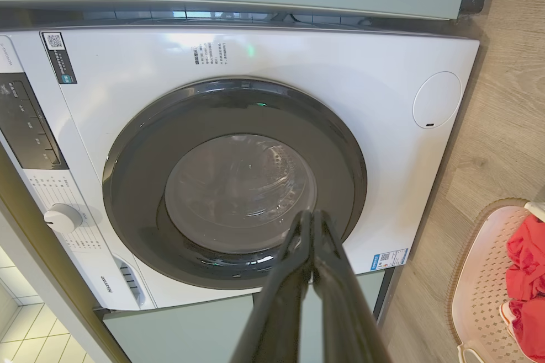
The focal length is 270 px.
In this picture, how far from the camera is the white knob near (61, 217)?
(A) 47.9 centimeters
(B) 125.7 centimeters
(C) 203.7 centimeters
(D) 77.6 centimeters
A
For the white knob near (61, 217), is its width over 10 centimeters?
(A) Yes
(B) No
B
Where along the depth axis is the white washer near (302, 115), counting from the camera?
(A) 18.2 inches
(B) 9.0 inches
A
